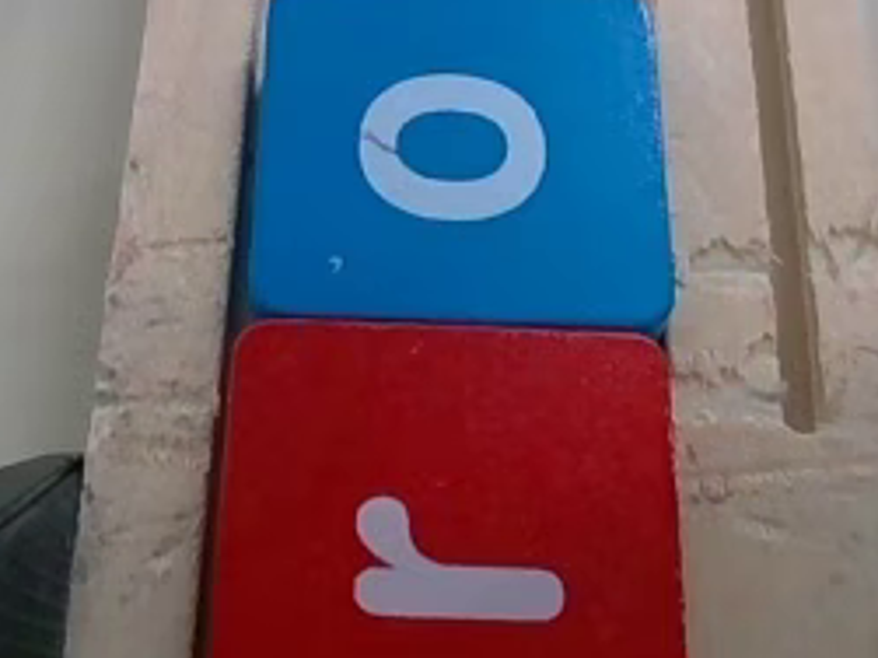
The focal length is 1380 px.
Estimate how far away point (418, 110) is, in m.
0.106
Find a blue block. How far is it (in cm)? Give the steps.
Position in the image: (459, 155)
Opposite edges: (258, 145), (664, 161)
Apparent size = sqrt((664 - 258)**2 + (161 - 145)**2) = 406 px
True size ~ 3.1 cm
Distance from the camera = focal length * true size / apparent size = 1380 * 3.1 / 406 = 10.5 cm
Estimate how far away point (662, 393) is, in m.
0.096
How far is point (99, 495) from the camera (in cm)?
10.1
